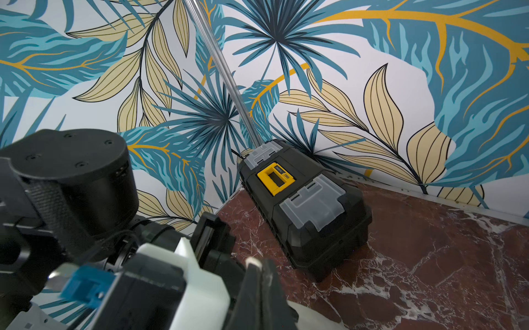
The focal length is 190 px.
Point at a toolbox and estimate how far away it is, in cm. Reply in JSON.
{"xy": [315, 211], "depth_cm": 39.2}
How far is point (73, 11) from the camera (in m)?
0.49
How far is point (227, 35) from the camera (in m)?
0.68
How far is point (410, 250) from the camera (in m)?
0.43
